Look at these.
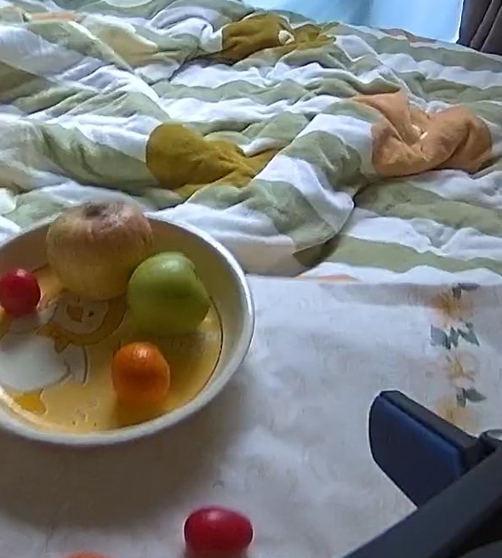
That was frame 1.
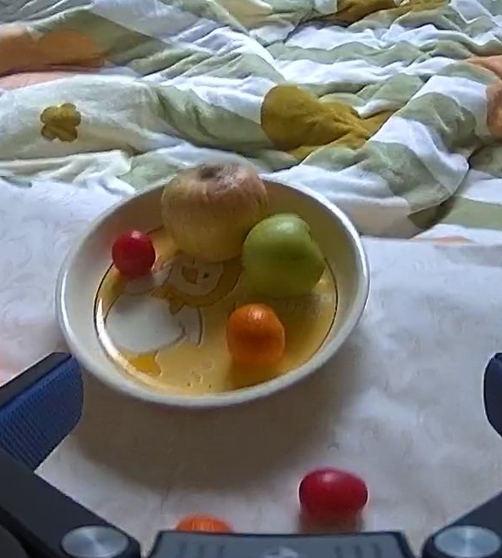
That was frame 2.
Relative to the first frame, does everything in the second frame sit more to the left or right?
Right
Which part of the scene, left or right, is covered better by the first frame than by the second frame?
Right
